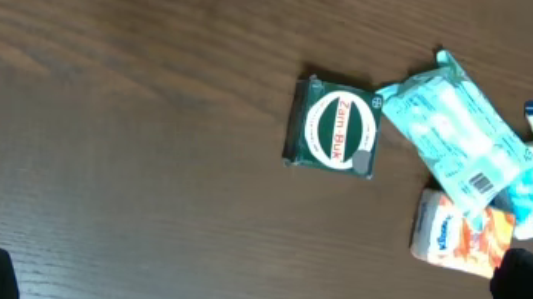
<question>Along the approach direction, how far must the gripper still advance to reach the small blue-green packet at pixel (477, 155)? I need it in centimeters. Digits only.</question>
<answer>24.8</answer>
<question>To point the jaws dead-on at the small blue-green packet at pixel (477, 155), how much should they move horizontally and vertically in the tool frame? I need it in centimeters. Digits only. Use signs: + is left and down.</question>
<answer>(-17.1, 12.8)</answer>
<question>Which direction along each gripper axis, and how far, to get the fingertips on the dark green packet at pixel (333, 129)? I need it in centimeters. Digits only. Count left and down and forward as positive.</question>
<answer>(-5.9, 10.3, 24.2)</answer>
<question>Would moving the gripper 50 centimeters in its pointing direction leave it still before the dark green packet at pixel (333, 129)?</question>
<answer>Nope</answer>
